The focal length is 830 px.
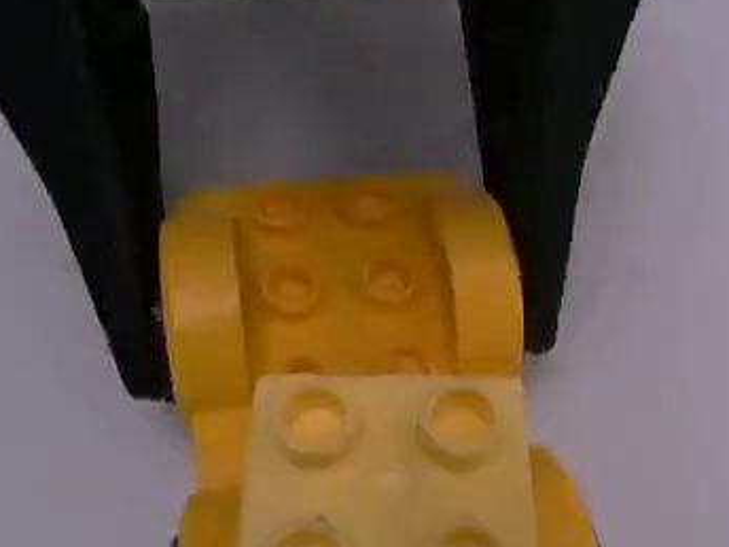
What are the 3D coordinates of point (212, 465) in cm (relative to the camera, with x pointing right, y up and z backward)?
(-2.2, -2.8, -12.1)

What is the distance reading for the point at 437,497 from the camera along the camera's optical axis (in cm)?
9.1

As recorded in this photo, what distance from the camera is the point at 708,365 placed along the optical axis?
0.153 metres

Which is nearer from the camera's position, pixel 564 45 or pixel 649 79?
pixel 564 45

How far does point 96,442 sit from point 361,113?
3.45 inches

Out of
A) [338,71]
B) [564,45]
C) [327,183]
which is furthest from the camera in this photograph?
[338,71]

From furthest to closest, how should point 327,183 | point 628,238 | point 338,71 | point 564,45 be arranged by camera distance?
1. point 338,71
2. point 628,238
3. point 327,183
4. point 564,45

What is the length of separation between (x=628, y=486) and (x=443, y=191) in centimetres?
6.1

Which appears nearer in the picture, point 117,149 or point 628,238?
point 117,149

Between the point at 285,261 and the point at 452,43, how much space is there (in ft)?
0.273

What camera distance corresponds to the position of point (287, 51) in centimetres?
19.3

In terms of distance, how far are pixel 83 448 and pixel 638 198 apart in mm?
119

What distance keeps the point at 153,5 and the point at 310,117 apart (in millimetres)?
52

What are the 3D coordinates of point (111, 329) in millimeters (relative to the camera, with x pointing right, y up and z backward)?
(-39, -9, -128)

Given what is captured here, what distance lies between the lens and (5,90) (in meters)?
0.112

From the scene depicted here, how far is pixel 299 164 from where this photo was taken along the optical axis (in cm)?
17.9

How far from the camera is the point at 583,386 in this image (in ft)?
0.500

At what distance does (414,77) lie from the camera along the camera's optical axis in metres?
0.188

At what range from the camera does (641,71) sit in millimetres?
185

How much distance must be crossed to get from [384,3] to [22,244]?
0.098m

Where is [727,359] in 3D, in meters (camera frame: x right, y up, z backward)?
(0.068, -0.016, -0.153)

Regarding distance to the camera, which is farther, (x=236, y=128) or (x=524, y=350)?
(x=236, y=128)

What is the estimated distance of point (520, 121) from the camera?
0.124 metres
